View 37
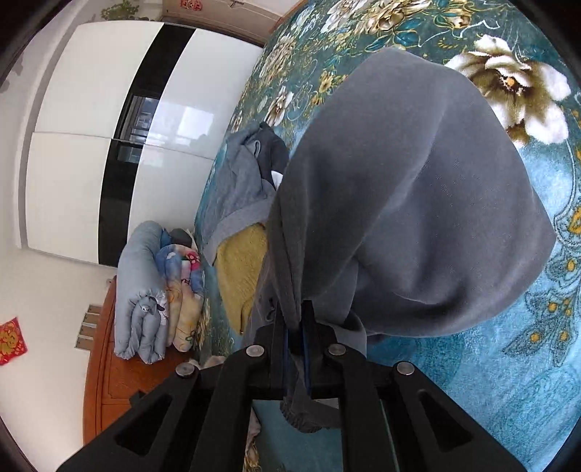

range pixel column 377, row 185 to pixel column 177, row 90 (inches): 58.9
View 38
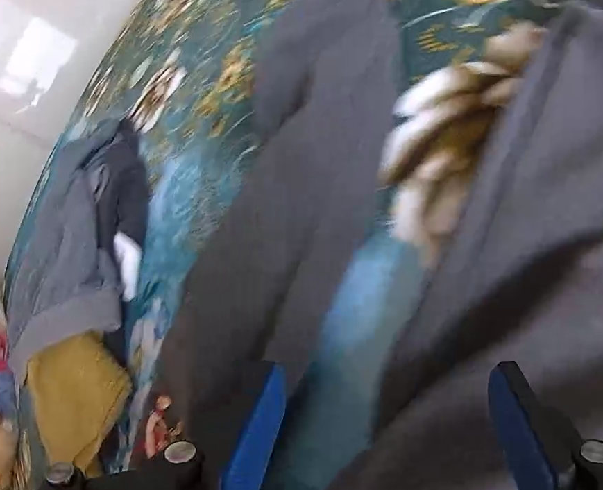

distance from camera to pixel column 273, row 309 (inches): 9.4
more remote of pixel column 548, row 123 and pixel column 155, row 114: pixel column 155, row 114
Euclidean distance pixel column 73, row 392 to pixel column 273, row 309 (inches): 10.7
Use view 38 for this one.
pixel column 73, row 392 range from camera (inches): 14.4
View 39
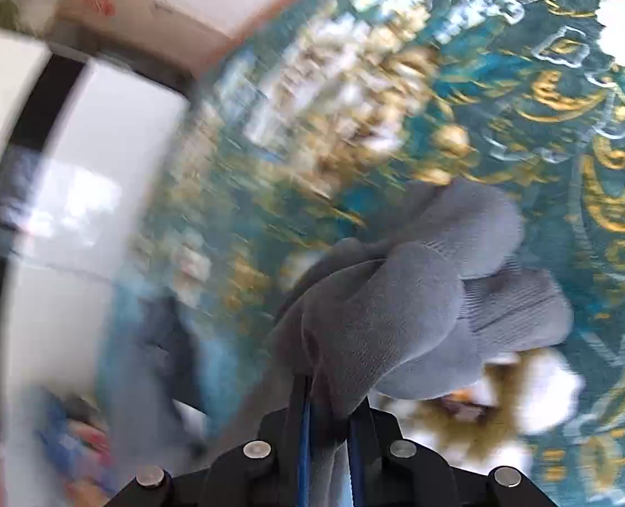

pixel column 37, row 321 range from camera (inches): 43.6
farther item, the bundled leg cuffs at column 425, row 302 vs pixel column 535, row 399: pixel column 535, row 399
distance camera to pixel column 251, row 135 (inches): 22.7
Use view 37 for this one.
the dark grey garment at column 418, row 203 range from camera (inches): 4.6
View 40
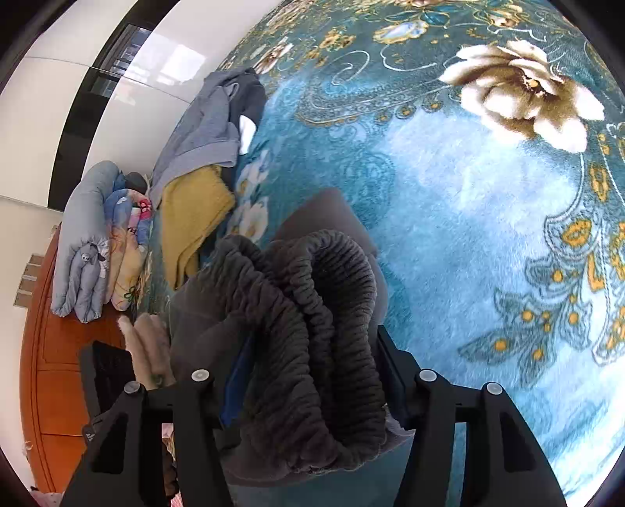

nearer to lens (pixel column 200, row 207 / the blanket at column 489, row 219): blanket at column 489, row 219
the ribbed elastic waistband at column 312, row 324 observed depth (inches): 4.0
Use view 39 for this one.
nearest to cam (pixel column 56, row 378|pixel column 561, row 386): pixel column 561, row 386
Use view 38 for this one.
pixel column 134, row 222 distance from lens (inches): 17.5
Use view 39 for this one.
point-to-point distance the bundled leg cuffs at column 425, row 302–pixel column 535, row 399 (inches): 4.8
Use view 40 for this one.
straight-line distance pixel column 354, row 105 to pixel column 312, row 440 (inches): 10.9
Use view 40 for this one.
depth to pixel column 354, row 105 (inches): 8.3
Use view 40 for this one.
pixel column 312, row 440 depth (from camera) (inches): 2.9
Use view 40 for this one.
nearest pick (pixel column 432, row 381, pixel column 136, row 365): pixel column 432, row 381
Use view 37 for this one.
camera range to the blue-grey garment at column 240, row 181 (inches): 15.3
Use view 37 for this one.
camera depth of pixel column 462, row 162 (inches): 3.7
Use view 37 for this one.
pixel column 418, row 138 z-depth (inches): 3.7
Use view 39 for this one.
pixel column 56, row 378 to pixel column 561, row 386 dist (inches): 66.5
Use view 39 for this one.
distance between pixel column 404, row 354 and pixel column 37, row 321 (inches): 62.3
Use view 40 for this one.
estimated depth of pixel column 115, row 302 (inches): 28.8
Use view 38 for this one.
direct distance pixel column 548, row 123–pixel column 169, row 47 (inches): 25.3
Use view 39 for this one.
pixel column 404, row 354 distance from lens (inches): 3.9
